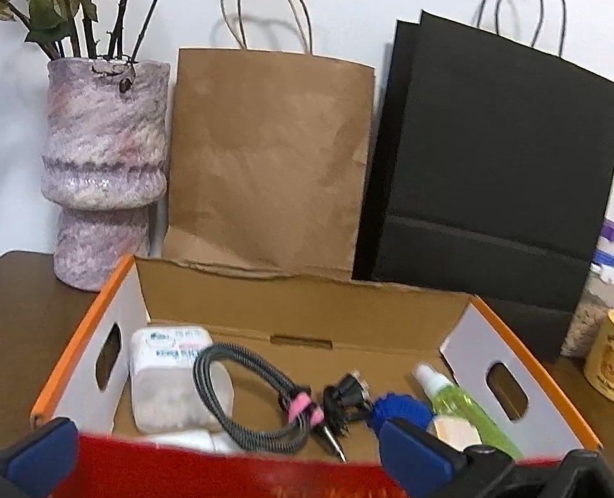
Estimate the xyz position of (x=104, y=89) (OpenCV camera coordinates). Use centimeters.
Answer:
(-17.7, -15.0, 38.6)

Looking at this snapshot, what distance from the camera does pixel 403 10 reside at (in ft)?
1.60

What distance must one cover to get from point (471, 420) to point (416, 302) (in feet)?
0.44

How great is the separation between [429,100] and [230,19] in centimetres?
23.7

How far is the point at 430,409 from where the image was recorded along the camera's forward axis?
1.138 feet

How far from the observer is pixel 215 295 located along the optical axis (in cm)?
41.6

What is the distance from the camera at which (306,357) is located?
0.42 meters

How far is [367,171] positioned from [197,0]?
0.892ft

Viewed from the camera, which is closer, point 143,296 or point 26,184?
point 143,296

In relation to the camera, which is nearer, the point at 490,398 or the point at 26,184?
the point at 490,398

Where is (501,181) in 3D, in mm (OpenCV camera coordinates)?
(195, -70, 442)

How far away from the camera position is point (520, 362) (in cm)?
35.0

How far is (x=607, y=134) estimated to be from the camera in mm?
424

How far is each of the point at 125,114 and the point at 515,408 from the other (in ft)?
1.37

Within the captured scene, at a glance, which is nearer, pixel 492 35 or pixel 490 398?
pixel 490 398

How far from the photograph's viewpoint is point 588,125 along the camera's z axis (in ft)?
1.39

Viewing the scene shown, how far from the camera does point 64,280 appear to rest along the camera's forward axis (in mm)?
460

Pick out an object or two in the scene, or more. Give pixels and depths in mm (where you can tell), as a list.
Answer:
- coiled grey cable (233, 395)
- white charger block (170, 383): 285 mm
- brown paper bag (271, 161): 474 mm
- green bottle (467, 405): 345 mm
- black paper bag (493, 161): 436 mm
- black cable (344, 402)
